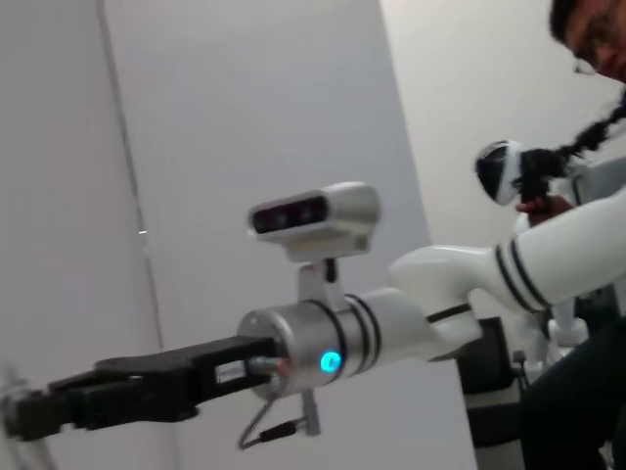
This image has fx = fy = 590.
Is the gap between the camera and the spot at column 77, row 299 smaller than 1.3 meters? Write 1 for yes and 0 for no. 1
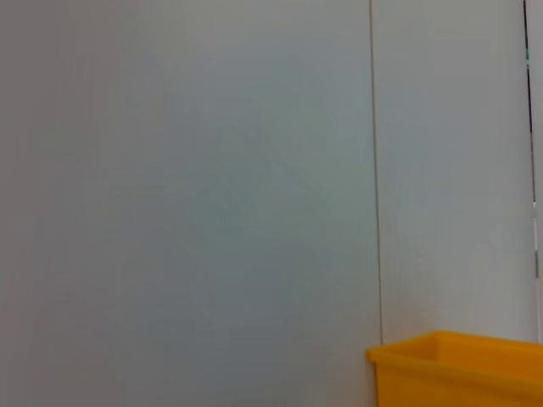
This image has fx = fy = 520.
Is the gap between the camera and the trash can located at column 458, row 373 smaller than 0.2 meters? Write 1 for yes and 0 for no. 0
